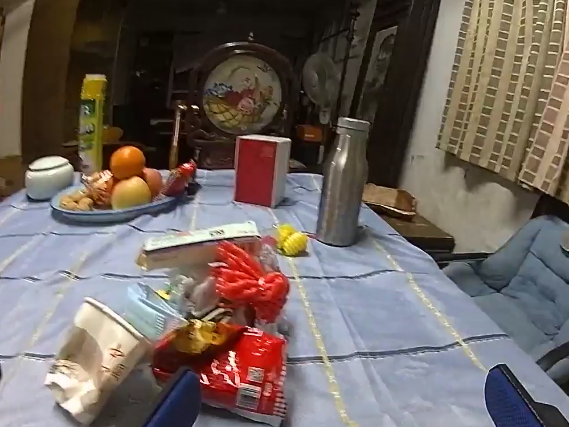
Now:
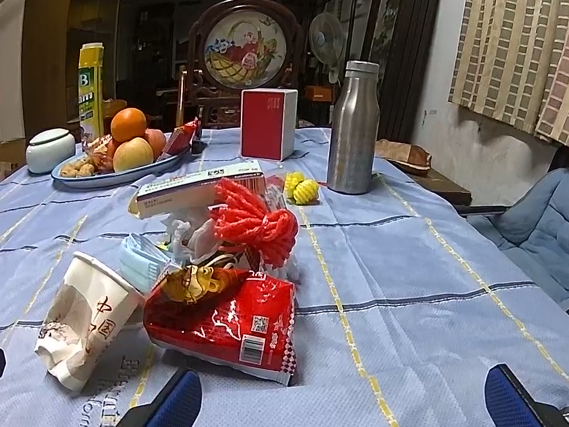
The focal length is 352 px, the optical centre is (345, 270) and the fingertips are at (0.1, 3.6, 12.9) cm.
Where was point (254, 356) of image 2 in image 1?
[250, 402]
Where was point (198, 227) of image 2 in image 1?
[200, 282]
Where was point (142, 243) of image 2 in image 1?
[147, 292]
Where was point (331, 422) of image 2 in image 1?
out of view
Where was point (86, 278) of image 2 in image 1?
[97, 323]
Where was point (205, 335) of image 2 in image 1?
[207, 382]
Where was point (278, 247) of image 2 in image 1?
[273, 305]
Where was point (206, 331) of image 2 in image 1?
[208, 378]
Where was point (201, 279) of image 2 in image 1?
[205, 332]
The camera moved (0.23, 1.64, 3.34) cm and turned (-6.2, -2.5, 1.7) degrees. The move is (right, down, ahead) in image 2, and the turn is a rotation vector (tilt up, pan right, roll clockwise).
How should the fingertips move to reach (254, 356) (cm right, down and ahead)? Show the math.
Same point in image 1: (250, 402)
Lens distortion: too large to triangulate
Estimated depth ≈ 21.7 cm
Right of the camera ≈ -5.9 cm
Down from the camera ≈ 5.5 cm
Offset = (right, down, depth) - fingertips = (-5.9, 5.5, 21.7) - (0.1, 3.6, 12.9) = (-6.0, 1.9, 8.8) cm
Between the fingers? no
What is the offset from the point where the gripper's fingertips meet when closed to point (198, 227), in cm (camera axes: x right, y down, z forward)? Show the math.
Same point in image 1: (200, 282)
Lens distortion: too large to triangulate
Estimated depth ≈ 25.1 cm
Right of the camera ≈ -11.3 cm
Down from the camera ≈ -3.3 cm
Offset = (right, down, depth) - fingertips = (-11.3, -3.3, 25.1) - (0.1, 3.6, 12.9) = (-11.4, -6.9, 12.2) cm
Between the fingers? no
